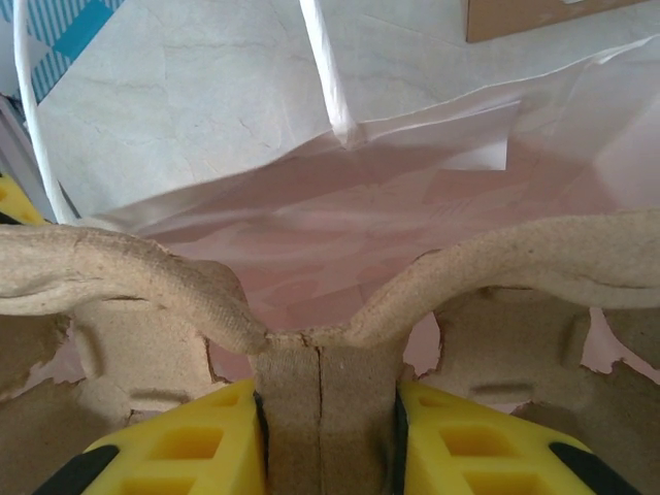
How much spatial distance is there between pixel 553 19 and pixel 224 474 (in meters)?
0.39

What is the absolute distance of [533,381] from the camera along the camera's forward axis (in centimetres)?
9.9

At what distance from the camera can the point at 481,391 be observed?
0.324 ft

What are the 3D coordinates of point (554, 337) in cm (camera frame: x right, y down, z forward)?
(5.4, 2.1, 9.5)

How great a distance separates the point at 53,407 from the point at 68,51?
0.57 m

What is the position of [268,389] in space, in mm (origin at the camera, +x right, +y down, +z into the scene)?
(-11, 26, 76)

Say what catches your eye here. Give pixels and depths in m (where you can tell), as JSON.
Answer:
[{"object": "brown pulp carrier", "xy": [134, 268], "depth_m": 0.069}, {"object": "bag", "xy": [340, 226]}]

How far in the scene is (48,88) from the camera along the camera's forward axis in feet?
1.80

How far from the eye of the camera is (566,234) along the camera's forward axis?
6.6cm

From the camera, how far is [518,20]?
1.025 feet

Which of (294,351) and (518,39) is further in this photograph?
(518,39)

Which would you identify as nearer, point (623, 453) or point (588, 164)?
point (623, 453)

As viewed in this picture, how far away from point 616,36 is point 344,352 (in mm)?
366

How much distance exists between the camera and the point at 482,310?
0.09m

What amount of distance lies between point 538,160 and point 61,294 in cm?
33.7

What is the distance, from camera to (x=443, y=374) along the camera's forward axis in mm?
96

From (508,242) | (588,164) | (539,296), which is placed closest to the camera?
(508,242)

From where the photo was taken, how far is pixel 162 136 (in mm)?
434
